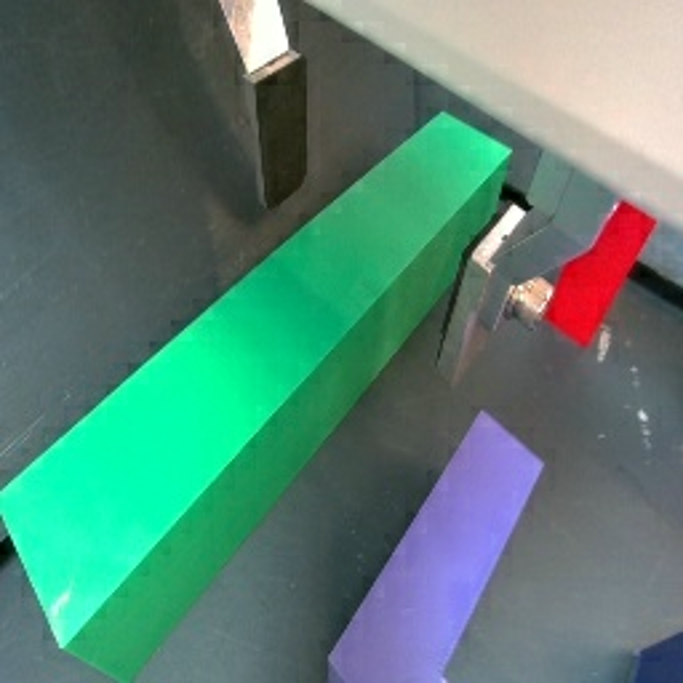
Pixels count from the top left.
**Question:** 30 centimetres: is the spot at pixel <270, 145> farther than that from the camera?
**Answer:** No

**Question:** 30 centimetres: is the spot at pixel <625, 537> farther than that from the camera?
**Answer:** No

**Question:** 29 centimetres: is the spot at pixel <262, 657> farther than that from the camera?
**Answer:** No

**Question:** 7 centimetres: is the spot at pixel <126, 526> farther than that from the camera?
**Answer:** Yes

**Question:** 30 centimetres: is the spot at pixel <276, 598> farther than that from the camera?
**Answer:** No

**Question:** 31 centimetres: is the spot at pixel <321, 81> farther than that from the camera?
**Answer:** No

